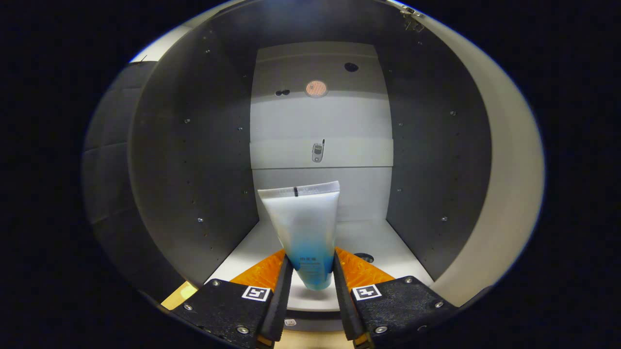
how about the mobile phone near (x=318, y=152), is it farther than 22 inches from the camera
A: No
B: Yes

A

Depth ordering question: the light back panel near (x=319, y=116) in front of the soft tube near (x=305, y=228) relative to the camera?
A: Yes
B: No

B

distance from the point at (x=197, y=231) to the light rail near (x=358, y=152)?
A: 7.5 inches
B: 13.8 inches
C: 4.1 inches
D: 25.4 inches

B

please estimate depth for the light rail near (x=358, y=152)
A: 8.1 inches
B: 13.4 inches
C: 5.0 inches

B

